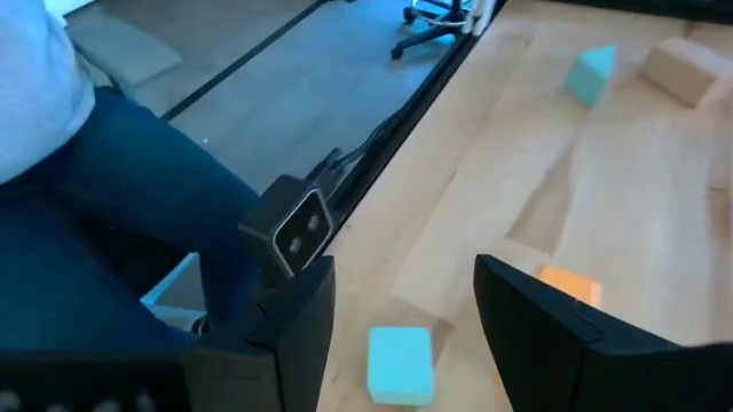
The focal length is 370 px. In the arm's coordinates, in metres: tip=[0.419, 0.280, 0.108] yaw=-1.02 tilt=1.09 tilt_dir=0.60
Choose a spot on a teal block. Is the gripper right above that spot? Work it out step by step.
Teal block: pixel (401, 385)
Where the gripper would land: (411, 366)
Offset right in the image ≈ -0.005 m
Offset up in the image ≈ -0.008 m
Image right, in the arm's axes = (cos(yaw), sin(yaw)) = (cos(-1.02), sin(-1.02)) = (0.523, -0.852)
Image up, in the arm's axes = (-sin(yaw), cos(yaw)) = (0.852, 0.523)
Move = offset right × image right + offset up × image up = -0.005 × (0.523, -0.852) + (-0.008) × (0.852, 0.523) = (-0.009, 0.000) m
Goal = tip + move = (0.419, 0.280) + (-0.009, 0.000) = (0.410, 0.280) m
Length of the move = √((-0.009)² + 0.000²) = 0.009 m
Lined up (within 0.02 m)? 0.009 < 0.02, so yes
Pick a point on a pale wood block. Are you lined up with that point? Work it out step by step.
Pale wood block: pixel (685, 68)
Where the gripper would land: (411, 366)
Offset right in the image ≈ 0.238 m
Offset up in the image ≈ 0.229 m
Image right, in the arm's axes = (cos(yaw), sin(yaw)) = (cos(-1.02), sin(-1.02)) = (0.523, -0.852)
Image up, in the arm's axes = (-sin(yaw), cos(yaw)) = (0.852, 0.523)
Move = offset right × image right + offset up × image up = 0.238 × (0.523, -0.852) + 0.229 × (0.852, 0.523) = (0.320, -0.083) m
Goal = tip + move = (0.419, 0.280) + (0.320, -0.083) = (0.739, 0.197) m
Length of the move = √(0.320² + (-0.083)²) = 0.331 m
Lined up (within 0.02 m)? 0.331 ≥ 0.02, so no
